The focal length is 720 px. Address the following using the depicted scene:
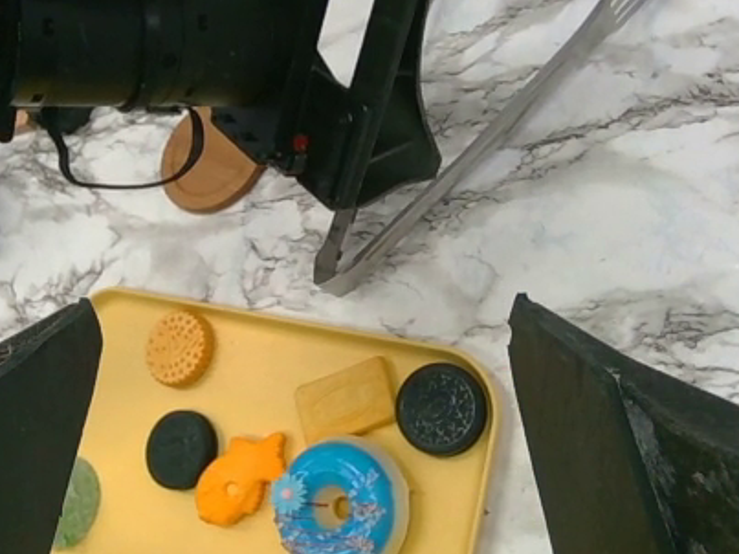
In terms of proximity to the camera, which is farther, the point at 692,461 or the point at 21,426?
the point at 21,426

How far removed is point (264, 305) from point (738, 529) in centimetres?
39.0

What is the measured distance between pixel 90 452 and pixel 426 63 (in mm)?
331

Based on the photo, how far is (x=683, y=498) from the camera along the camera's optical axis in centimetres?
8.0

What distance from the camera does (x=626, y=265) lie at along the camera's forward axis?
36.3cm

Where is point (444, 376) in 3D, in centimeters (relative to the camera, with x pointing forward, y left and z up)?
(37.0, -3.7, -5.0)

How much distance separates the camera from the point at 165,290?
48.4 cm

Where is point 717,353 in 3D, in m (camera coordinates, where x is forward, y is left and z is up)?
(0.335, -0.157, -0.034)

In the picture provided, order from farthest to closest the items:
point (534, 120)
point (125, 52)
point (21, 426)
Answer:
point (534, 120), point (125, 52), point (21, 426)

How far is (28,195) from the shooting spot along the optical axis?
579 millimetres

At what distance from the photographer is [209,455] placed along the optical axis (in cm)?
42.0

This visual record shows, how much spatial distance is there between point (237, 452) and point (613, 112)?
278mm

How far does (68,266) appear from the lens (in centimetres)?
53.2

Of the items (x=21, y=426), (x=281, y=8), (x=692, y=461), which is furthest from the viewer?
(x=281, y=8)

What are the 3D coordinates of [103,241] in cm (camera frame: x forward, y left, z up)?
(52.4, 19.7, 2.7)

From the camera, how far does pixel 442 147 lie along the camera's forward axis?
42.7 cm

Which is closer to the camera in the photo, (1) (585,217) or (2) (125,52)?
(2) (125,52)

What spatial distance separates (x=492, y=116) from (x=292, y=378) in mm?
192

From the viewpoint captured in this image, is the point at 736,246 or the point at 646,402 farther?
the point at 736,246

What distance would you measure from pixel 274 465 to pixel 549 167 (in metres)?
0.221

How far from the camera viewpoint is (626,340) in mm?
353

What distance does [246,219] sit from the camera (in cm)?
47.4

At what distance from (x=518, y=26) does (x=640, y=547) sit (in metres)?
0.391
